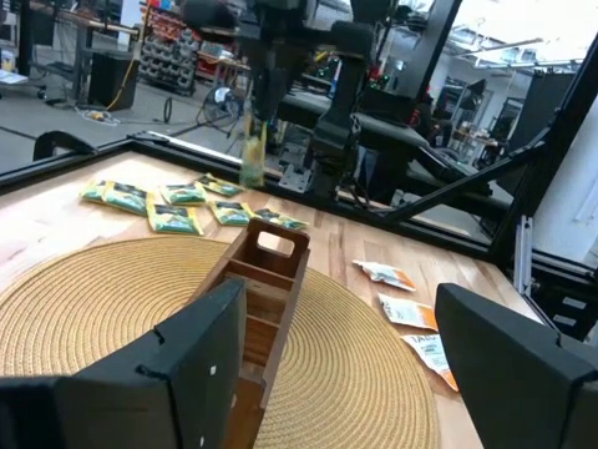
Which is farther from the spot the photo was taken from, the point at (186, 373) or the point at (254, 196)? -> the point at (254, 196)
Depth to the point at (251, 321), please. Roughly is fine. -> 30 centimeters
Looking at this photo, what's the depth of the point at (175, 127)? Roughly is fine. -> 330 centimeters
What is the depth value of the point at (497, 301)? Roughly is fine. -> 58 centimeters
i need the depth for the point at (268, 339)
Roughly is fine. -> 29 centimeters
